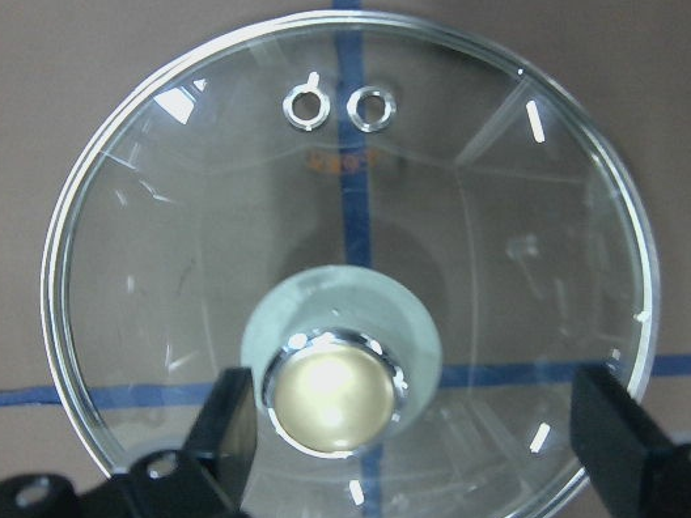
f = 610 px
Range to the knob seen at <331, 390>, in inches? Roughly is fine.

Approximately 7 inches.

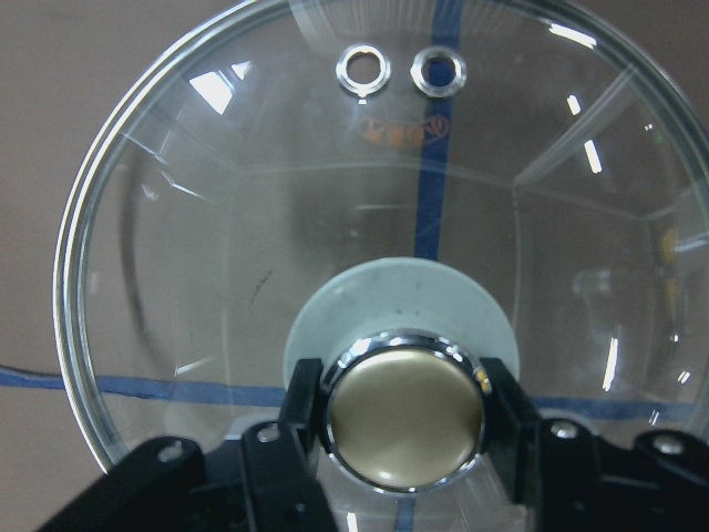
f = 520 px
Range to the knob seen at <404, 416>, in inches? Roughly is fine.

Approximately 5 inches.

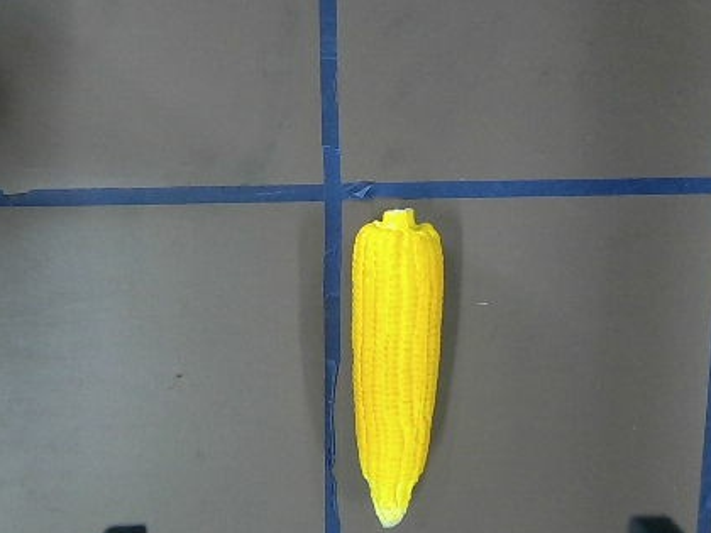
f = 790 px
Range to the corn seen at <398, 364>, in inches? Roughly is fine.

Approximately 17 inches.

